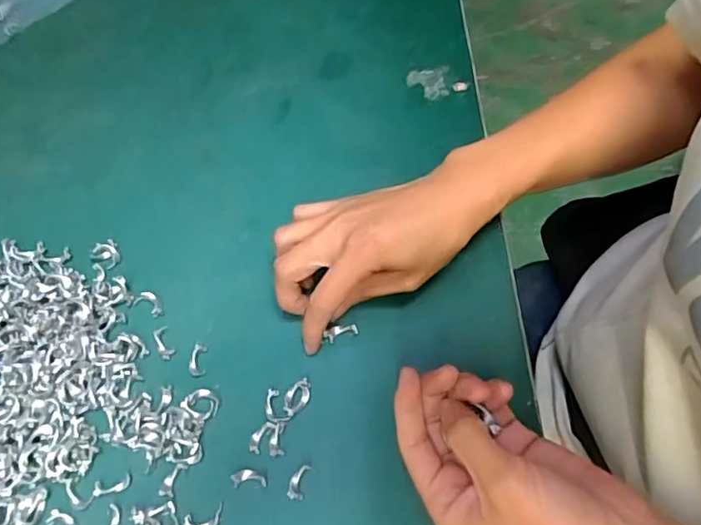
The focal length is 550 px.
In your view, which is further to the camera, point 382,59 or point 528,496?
point 382,59

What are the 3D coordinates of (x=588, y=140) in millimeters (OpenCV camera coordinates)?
(145, -74, 332)

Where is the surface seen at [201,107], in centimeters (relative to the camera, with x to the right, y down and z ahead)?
(-11.7, -12.1, 42.9)

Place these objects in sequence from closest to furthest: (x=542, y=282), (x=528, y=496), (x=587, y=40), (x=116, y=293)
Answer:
(x=528, y=496), (x=116, y=293), (x=542, y=282), (x=587, y=40)

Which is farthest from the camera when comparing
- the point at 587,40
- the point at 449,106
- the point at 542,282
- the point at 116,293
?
the point at 587,40

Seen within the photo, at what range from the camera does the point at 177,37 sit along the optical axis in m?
0.460

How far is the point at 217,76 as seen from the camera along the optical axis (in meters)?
0.440

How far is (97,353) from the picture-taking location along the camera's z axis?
1.080 ft

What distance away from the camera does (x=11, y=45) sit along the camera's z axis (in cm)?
45.7

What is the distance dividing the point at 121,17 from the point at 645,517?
1.708 feet

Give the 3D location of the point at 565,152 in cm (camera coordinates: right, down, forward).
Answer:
(13.0, -6.6, 33.0)

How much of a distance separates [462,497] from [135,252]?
0.258m

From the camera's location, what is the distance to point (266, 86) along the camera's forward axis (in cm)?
42.9

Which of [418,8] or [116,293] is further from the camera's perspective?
[418,8]

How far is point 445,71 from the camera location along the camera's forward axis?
0.426 meters

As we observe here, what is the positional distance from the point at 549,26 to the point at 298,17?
4.103 feet

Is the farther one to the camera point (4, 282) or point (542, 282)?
point (542, 282)

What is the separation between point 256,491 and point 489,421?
0.440 ft

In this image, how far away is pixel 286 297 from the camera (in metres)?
0.325

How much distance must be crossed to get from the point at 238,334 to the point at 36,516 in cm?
14.5

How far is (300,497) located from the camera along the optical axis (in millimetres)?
302

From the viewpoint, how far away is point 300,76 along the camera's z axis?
433 millimetres

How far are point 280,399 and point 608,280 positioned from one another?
0.236m
